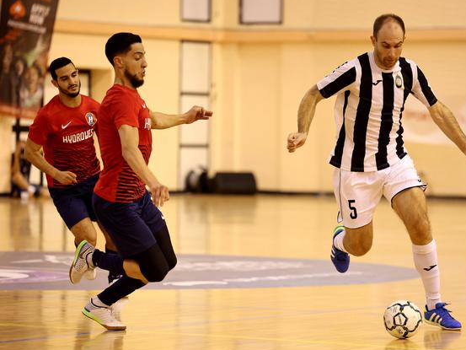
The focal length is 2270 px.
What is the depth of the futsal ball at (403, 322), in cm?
1696.9
